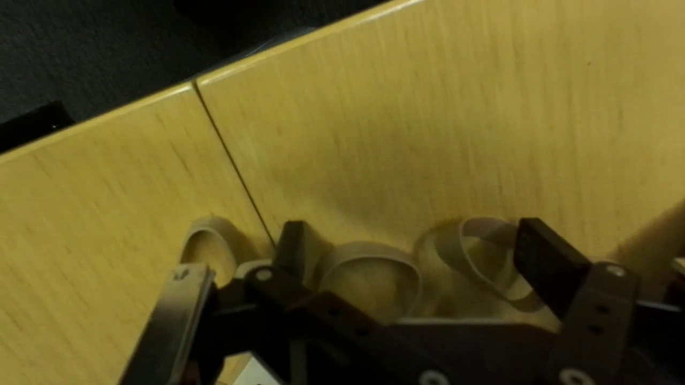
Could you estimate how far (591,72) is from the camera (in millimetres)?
141

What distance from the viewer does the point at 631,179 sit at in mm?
160

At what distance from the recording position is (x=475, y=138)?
0.483 ft

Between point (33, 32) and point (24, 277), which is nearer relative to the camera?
point (24, 277)

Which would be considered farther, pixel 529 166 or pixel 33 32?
pixel 33 32

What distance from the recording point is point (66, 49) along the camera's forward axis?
2.668 feet

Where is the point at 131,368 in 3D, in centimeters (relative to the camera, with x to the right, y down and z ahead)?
(-4.3, 3.6, 8.1)

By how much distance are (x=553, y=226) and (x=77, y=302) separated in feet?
0.652

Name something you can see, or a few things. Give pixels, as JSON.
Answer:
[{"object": "tan band", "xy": [367, 249]}]

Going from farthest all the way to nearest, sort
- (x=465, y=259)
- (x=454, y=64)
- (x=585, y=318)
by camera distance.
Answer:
(x=465, y=259) → (x=454, y=64) → (x=585, y=318)

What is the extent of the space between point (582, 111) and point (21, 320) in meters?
0.236

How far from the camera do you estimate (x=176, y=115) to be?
0.443 feet

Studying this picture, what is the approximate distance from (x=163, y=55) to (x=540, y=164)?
2.846 feet

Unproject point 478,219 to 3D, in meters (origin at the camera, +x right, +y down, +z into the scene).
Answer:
(0.056, 0.011, 0.161)

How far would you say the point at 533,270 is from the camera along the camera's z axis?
0.151m

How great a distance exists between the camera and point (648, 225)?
17.0cm

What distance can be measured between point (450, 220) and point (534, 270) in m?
0.036

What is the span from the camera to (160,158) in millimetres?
140
